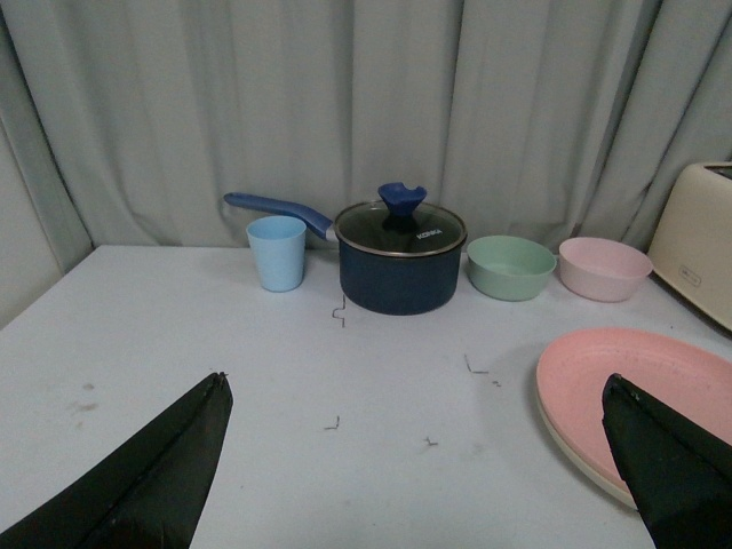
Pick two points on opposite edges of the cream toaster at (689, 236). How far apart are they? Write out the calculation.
Real span ≈ 18.2 cm
Endpoints: (689, 165), (689, 301)
Span in pixels = 301 - 165 = 136 px
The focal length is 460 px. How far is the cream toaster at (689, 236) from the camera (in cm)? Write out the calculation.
Depth = focal length × real span / span in pixels = 460 × 18.2 / 136 = 61.6 cm
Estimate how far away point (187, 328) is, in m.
0.55
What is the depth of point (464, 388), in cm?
46.7
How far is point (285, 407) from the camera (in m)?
0.44
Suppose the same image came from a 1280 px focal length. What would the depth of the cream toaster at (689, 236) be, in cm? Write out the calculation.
Depth = focal length × real span / span in pixels = 1280 × 18.2 / 136 = 171.3 cm
